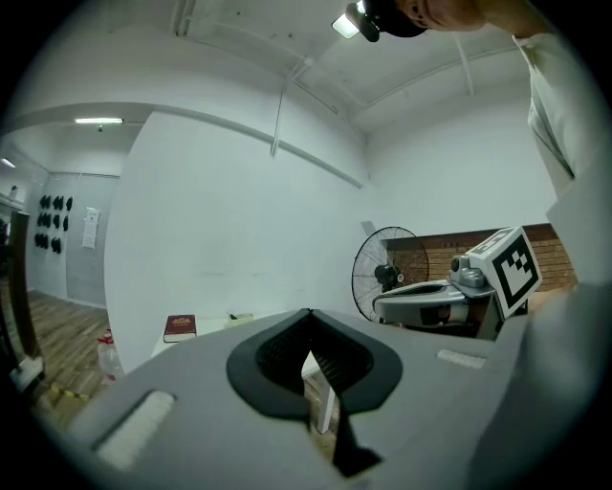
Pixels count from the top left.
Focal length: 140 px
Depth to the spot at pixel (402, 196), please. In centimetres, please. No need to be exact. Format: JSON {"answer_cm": 142}
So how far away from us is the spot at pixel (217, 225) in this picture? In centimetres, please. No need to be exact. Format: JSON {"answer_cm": 78}
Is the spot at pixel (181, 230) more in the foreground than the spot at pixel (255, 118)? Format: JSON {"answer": true}
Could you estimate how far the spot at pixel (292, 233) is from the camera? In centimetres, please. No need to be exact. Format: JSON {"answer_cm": 109}
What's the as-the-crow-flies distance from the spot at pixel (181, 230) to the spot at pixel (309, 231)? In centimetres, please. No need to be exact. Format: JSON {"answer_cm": 89}
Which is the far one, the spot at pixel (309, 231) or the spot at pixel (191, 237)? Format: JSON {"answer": "spot at pixel (309, 231)"}
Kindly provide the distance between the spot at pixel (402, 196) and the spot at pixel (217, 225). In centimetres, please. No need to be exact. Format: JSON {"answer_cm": 178}
